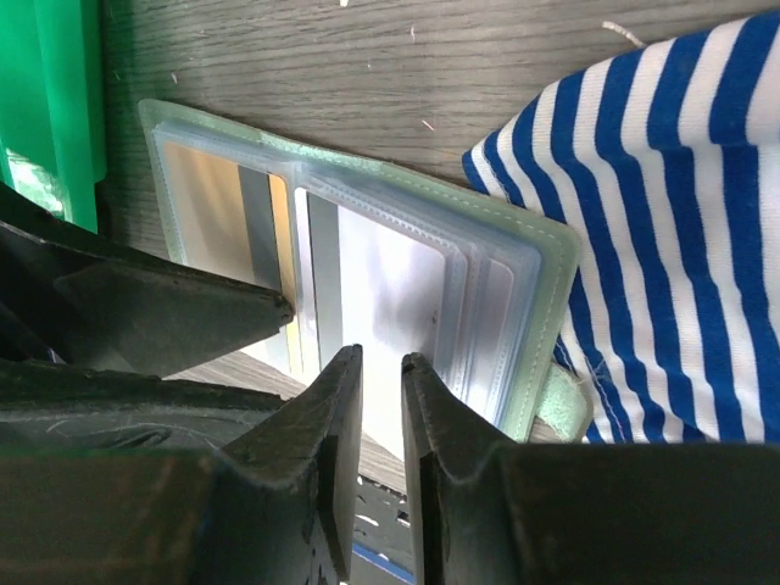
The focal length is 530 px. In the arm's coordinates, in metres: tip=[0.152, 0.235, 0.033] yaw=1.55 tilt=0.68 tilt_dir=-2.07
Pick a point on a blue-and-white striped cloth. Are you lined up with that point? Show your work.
Blue-and-white striped cloth: pixel (714, 151)
Where the gripper would land if it went straight down: (401, 344)
Gap right in the image ≈ 0.064 m
Gap up in the image ≈ 0.069 m
Image right, in the arm's axes = (cos(yaw), sin(yaw)) = (cos(1.55), sin(1.55)) = (0.021, 1.000)
Image up, in the arm's axes = (-sin(yaw), cos(yaw)) = (-1.000, 0.021)
Move = gap right · image right + gap up · image up = 0.064 · (0.021, 1.000) + 0.069 · (-1.000, 0.021) = (-0.068, 0.065) m
New position = tip + move = (0.152, 0.235) + (-0.068, 0.065) = (0.084, 0.300) m
Distance to move = √((-0.068)² + 0.065²) = 0.094 m
Lined up (within 0.02 m)? 0.094 ≥ 0.02, so no
